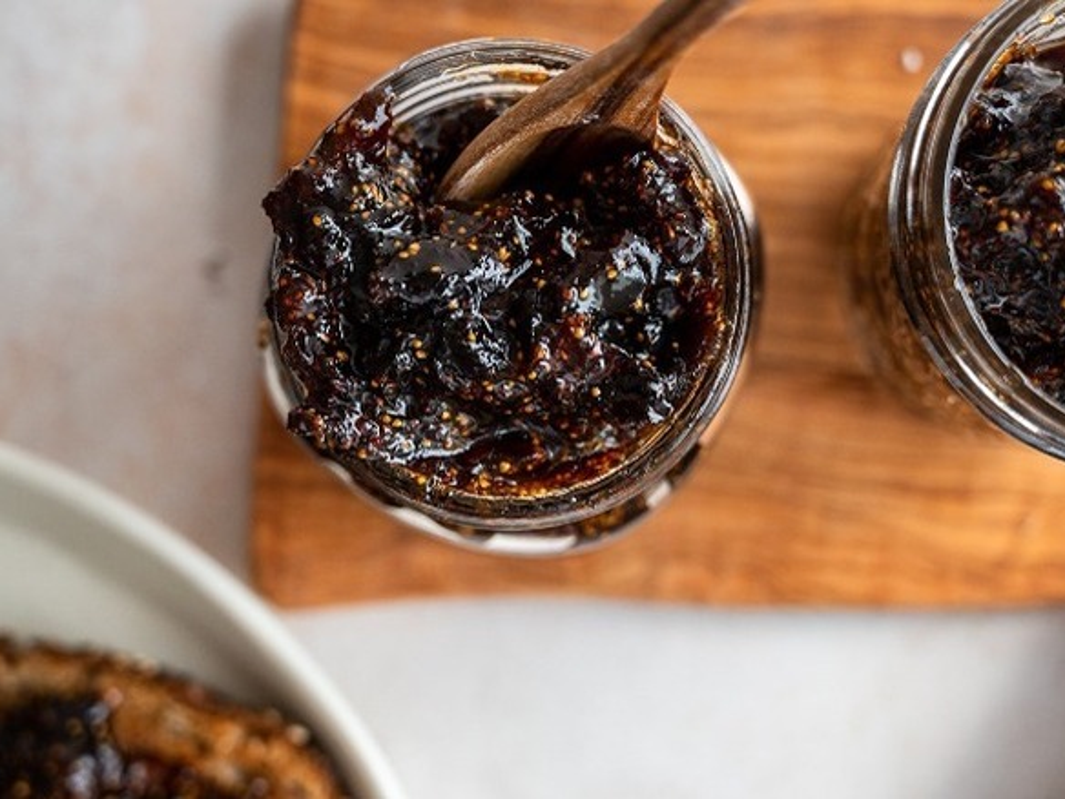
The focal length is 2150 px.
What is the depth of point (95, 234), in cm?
41.5
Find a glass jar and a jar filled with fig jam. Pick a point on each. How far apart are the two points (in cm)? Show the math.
Glass jar: at (668, 435), depth: about 32.5 cm
Jar filled with fig jam: at (506, 311), depth: about 32.0 cm
Offset across the image: about 3.1 cm
Depth offset = 32.5 - 32.0 = 0.5 cm
Total distance = sqrt(offset across the image^2 + depth offset^2) = sqrt(3.1^2 + 0.5^2) = 3.1 cm
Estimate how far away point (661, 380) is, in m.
0.323
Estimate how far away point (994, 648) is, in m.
0.414
